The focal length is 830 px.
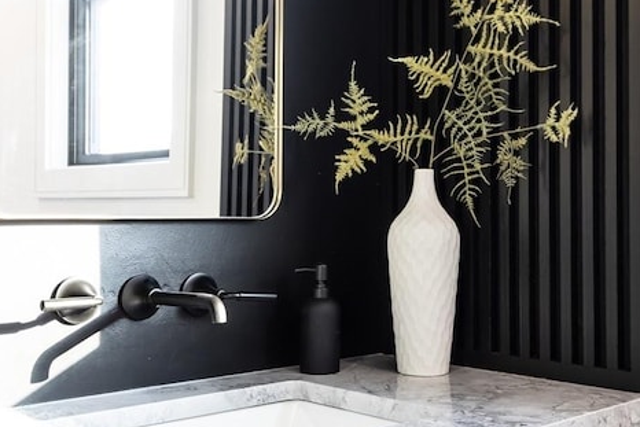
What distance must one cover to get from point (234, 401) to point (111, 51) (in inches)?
22.8

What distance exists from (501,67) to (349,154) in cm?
32

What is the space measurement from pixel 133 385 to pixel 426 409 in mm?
463

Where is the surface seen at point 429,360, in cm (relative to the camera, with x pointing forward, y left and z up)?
(145, -19, -26)

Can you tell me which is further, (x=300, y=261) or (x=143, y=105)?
(x=300, y=261)

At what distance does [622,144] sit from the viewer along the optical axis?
53.4 inches

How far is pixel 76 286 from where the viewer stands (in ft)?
4.05

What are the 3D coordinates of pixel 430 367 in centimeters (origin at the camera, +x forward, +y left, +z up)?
(145, -19, -27)

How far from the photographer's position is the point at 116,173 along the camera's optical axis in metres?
1.28

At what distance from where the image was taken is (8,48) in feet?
3.86

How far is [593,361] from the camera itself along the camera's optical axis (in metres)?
1.38

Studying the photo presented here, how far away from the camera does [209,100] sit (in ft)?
4.55

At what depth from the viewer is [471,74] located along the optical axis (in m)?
1.58

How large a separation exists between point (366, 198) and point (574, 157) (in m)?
0.45

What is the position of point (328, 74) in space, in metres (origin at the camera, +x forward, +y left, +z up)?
(1.62, -0.02, 0.27)

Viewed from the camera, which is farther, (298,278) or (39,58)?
(298,278)

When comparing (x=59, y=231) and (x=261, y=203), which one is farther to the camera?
(x=261, y=203)

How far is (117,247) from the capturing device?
1301mm

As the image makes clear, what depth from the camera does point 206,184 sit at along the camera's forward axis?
4.57ft

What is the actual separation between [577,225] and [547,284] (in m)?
0.12

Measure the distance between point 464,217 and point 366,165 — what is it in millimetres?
242
